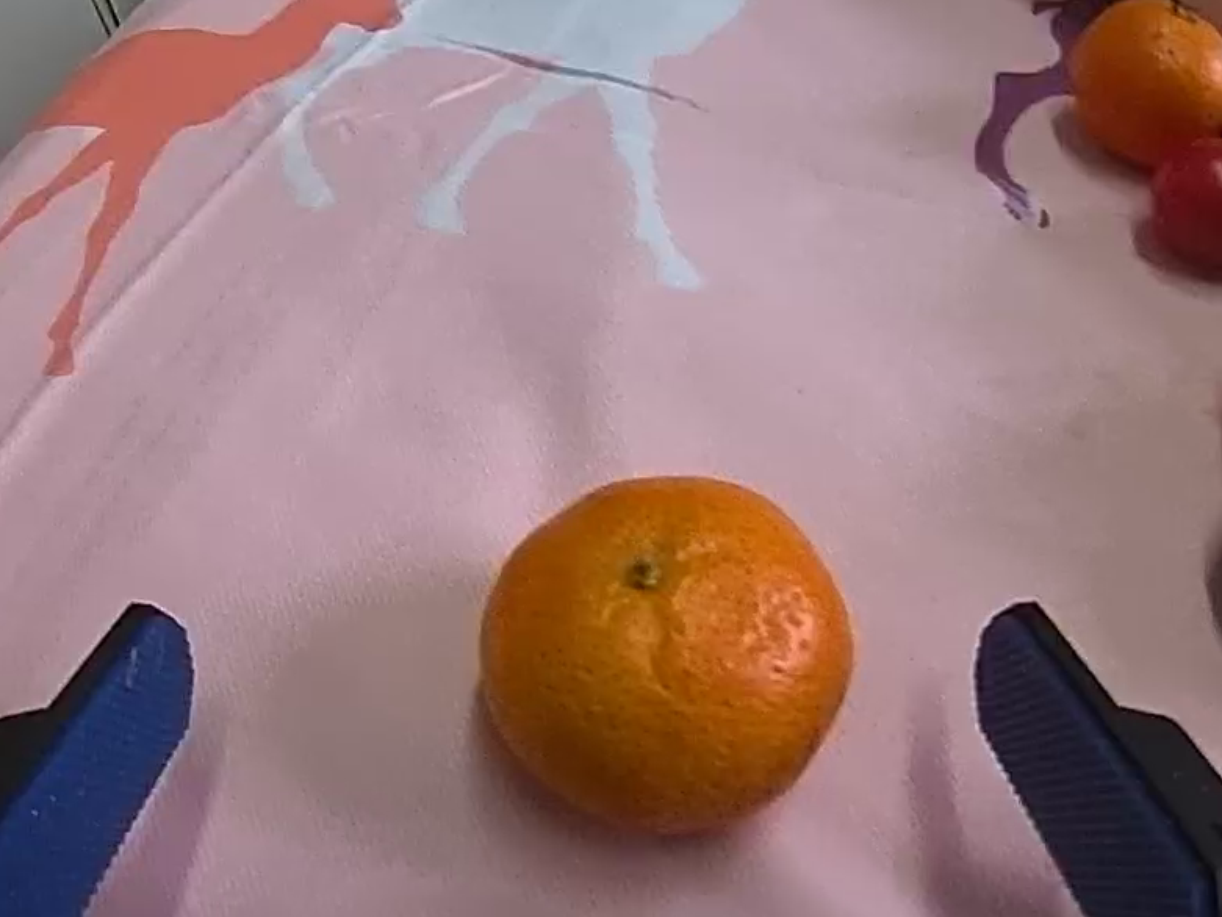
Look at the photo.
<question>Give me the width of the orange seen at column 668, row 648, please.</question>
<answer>About 1.7 inches</answer>
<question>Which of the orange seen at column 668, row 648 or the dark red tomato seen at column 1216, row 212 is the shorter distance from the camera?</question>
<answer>The orange</answer>
